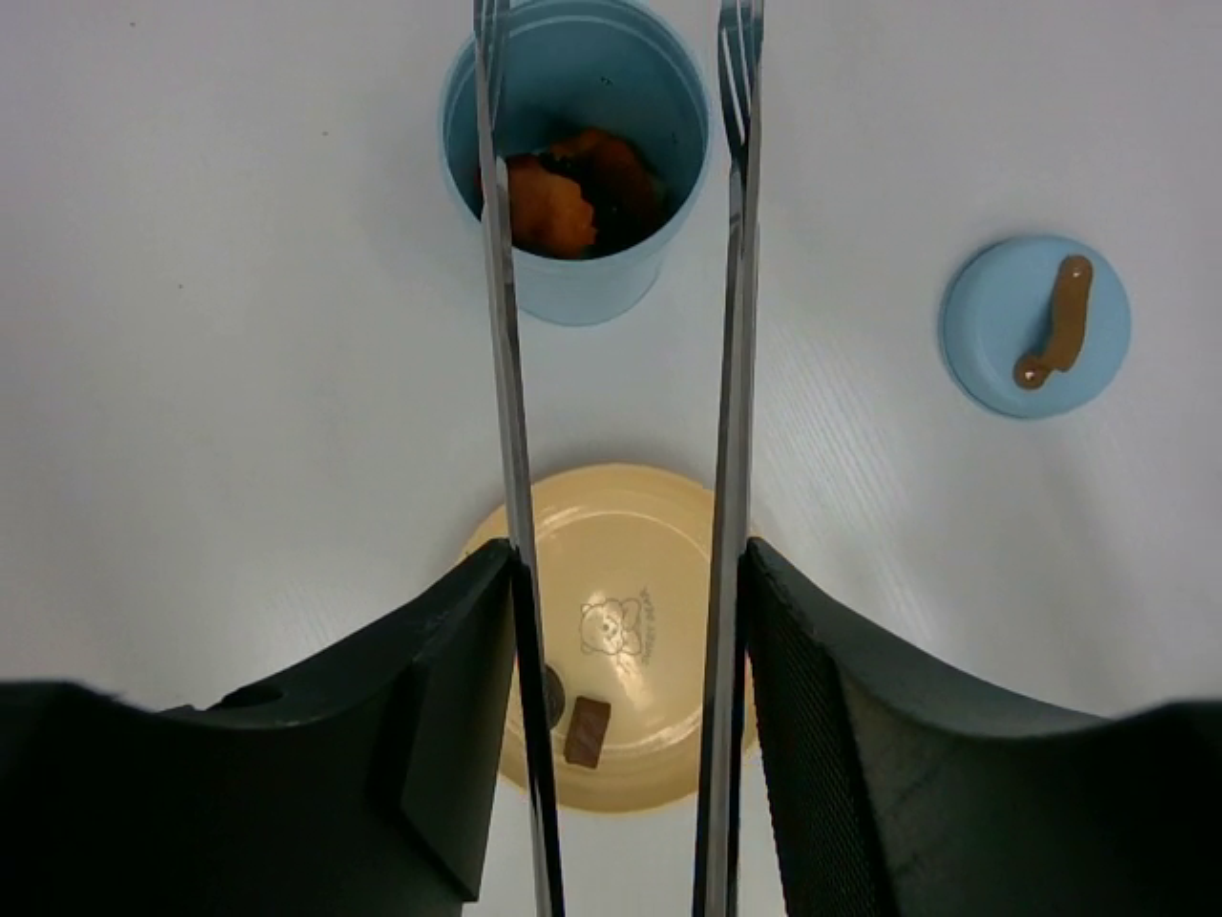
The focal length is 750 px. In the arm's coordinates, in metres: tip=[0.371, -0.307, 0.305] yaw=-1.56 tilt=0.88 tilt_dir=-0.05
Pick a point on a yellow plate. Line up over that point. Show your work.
Yellow plate: pixel (621, 530)
Spot straight below the gripper: (594, 498)
Gap right in the picture ≈ 0.016 m
Gap up in the picture ≈ -0.018 m
Picture right, in the arm's axes = (cos(yaw), sin(yaw)) = (cos(-1.56), sin(-1.56)) = (0.011, -1.000)
Picture up, in the arm's axes = (-sin(yaw), cos(yaw)) = (1.000, 0.011)
Move = gap right · picture right + gap up · picture up = 0.016 · (0.011, -1.000) + (-0.018) · (1.000, 0.011) = (-0.018, -0.016) m
New position = tip + move = (0.371, -0.307) + (-0.018, -0.016) = (0.353, -0.323) m
Length of the move = √((-0.018)² + (-0.016)²) = 0.024 m
Lined up before moving (within 0.02 m)? 0.024 ≥ 0.02, so no
